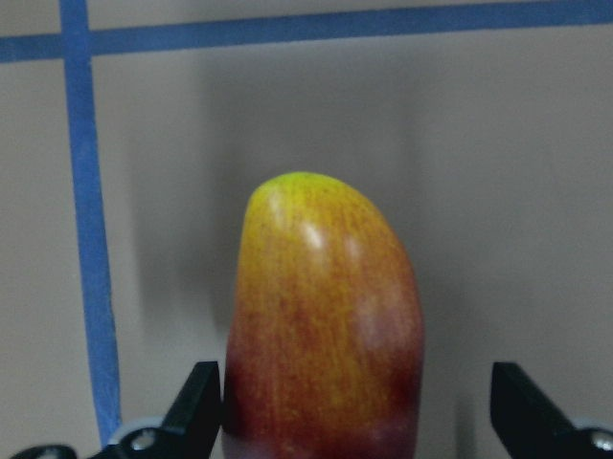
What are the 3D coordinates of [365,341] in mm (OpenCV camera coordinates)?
(15, 33, 131)

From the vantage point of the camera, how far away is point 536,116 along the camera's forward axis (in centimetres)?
17.6

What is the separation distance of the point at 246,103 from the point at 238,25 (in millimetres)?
29

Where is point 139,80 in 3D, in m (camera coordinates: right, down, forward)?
(-0.068, -0.057, 0.173)

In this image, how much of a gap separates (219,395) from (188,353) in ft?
0.182

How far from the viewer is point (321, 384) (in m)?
0.128

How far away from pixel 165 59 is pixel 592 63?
0.542ft

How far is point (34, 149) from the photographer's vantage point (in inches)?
6.96

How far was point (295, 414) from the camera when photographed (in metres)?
0.128

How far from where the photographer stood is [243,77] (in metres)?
0.173

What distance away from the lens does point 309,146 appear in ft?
0.581

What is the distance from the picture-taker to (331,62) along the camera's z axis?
0.173 metres

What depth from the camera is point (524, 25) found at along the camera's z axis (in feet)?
0.562

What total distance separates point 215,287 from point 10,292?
0.086 m

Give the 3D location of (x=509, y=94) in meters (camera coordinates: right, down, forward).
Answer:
(0.076, -0.052, 0.175)

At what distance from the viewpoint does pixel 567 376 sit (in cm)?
19.0

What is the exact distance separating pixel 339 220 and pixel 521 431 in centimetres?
7.5

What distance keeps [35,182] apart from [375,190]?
0.136m
